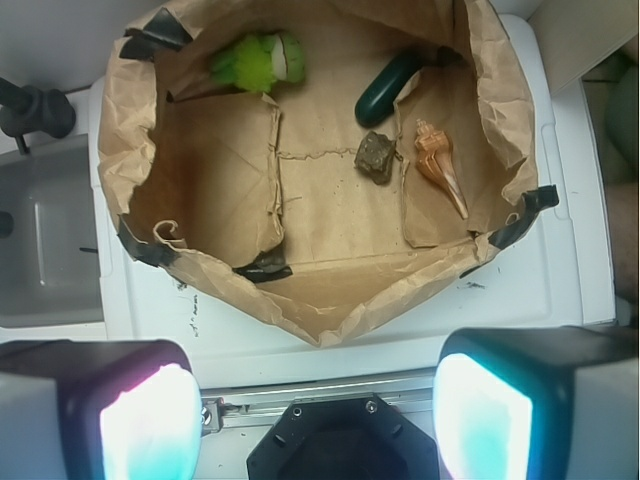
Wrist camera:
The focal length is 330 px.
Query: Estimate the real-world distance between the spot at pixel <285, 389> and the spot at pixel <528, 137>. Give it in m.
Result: 0.249 m
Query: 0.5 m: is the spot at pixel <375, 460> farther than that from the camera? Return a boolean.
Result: false
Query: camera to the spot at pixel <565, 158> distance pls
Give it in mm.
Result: 269 mm
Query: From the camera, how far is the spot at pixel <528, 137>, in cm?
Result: 16.8 cm
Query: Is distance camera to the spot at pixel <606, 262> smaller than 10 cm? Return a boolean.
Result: false
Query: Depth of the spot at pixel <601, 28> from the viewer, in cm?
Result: 19.4 cm
